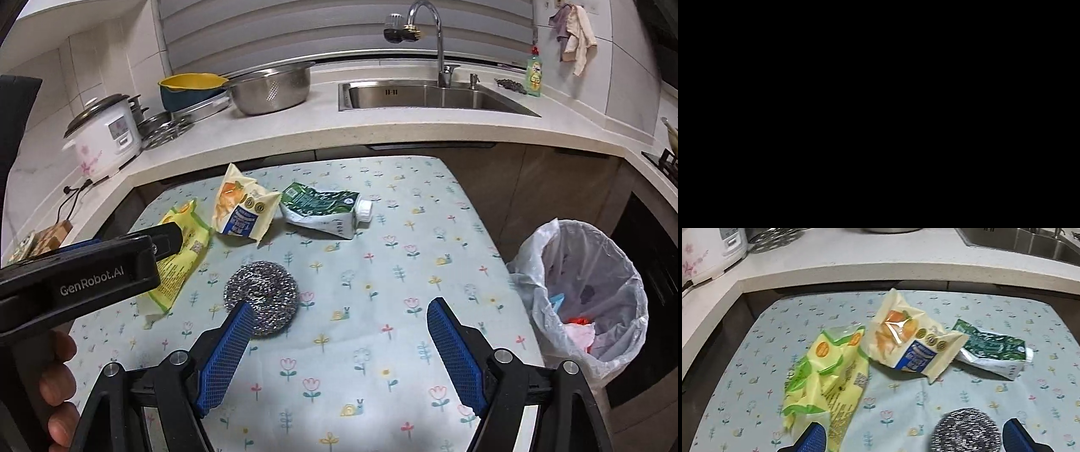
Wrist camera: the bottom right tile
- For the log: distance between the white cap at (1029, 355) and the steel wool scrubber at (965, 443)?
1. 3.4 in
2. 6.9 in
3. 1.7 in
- 2.
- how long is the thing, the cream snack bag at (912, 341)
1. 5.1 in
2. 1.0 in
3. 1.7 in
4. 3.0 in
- 1.
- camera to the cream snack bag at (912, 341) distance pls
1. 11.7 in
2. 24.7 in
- 1.
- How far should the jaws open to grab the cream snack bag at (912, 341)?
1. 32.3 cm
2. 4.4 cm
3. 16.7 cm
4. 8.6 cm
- 4.
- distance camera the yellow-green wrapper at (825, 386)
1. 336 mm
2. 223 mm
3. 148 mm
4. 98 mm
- 2.
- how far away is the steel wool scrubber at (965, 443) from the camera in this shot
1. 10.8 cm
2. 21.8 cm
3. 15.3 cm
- 2.
